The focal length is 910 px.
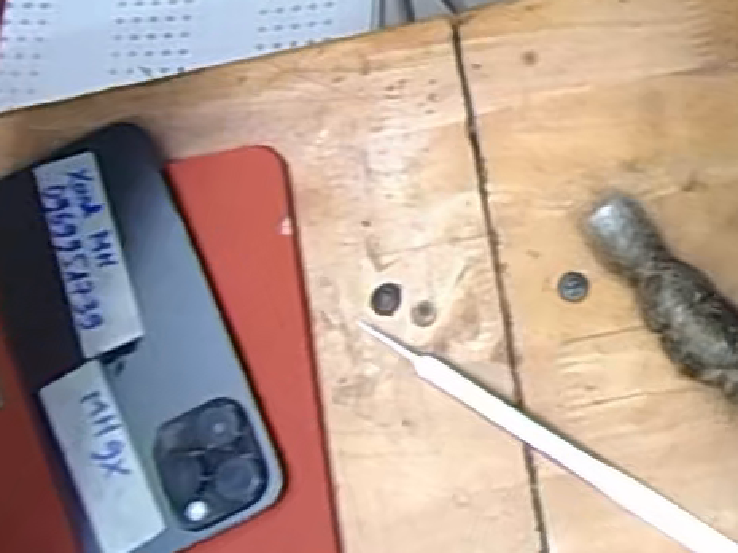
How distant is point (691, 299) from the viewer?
0.985 feet

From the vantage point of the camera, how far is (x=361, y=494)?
0.340 metres

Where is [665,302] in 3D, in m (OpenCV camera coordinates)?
(0.102, 0.009, 0.304)

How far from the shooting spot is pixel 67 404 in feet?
1.168

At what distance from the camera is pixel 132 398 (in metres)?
0.354

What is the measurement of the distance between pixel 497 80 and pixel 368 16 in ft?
1.193

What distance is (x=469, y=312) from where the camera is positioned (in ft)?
1.127

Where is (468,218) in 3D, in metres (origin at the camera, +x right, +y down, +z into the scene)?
(0.038, -0.022, 0.350)

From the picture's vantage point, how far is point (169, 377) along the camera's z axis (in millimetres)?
353

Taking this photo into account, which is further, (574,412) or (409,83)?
(409,83)

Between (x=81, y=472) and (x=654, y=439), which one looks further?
(x=81, y=472)

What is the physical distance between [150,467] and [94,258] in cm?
8.2

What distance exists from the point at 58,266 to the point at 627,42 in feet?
0.769

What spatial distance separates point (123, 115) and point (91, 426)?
0.412ft

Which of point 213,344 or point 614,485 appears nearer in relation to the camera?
point 614,485

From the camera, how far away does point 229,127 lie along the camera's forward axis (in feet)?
1.239

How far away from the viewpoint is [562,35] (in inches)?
13.83

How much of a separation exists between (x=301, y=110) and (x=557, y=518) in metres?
0.187

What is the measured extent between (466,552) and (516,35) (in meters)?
0.197

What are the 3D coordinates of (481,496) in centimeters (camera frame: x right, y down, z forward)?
(4.1, 7.9, 33.1)

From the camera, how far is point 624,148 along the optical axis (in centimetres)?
33.7
